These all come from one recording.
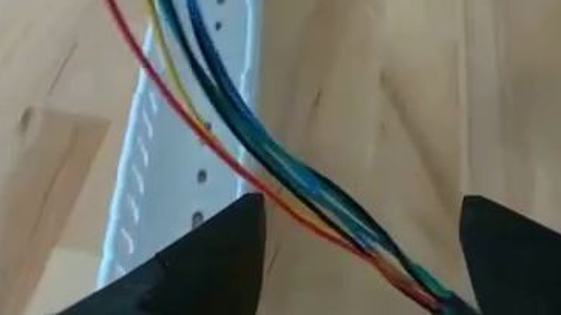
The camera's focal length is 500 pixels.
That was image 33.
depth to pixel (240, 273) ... 8.3 centimeters
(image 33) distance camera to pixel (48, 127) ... 27.3 centimeters
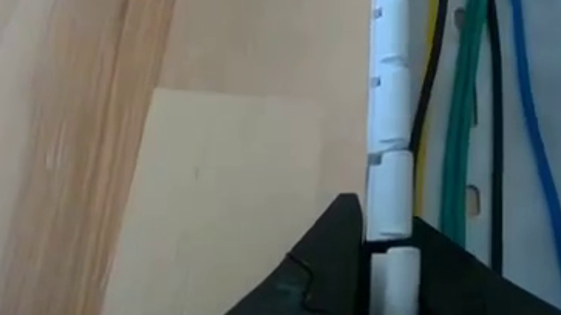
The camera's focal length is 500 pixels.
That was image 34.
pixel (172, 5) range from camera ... 14.7 centimeters
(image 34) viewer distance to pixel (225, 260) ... 12.4 centimeters
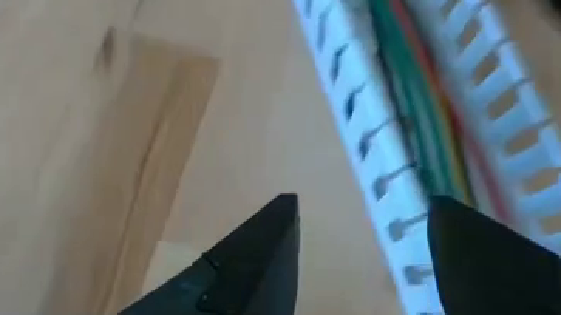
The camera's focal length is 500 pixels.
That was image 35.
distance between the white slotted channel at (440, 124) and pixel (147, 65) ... 11.9 centimeters
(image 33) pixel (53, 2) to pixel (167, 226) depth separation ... 7.9 centimeters
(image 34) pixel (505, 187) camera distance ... 12.2 centimeters
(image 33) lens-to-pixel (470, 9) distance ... 32.4 centimeters
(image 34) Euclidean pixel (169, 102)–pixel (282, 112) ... 3.1 centimeters
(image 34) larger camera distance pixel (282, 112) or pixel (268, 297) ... pixel (282, 112)
